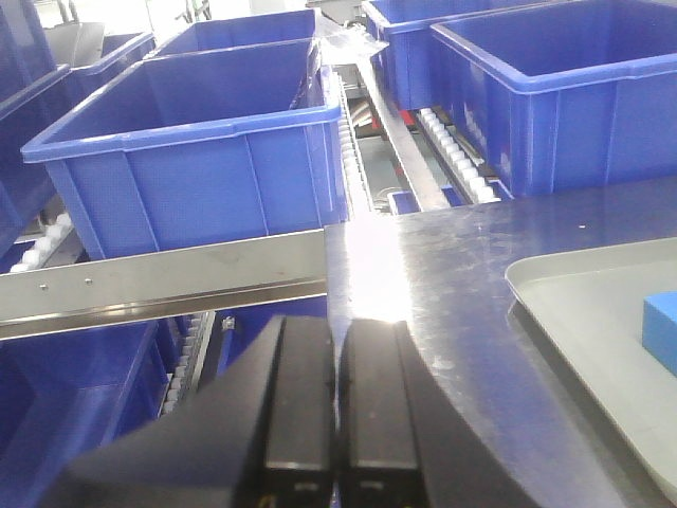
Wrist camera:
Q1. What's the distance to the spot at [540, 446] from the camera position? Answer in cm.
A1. 28.3 cm

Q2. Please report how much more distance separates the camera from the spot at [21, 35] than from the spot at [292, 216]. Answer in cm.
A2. 23.4 cm

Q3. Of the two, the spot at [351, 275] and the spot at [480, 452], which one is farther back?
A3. the spot at [351, 275]

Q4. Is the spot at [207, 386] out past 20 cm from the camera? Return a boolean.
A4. false

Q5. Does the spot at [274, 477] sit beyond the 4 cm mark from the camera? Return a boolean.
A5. true

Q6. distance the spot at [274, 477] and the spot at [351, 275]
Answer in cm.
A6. 41.2 cm

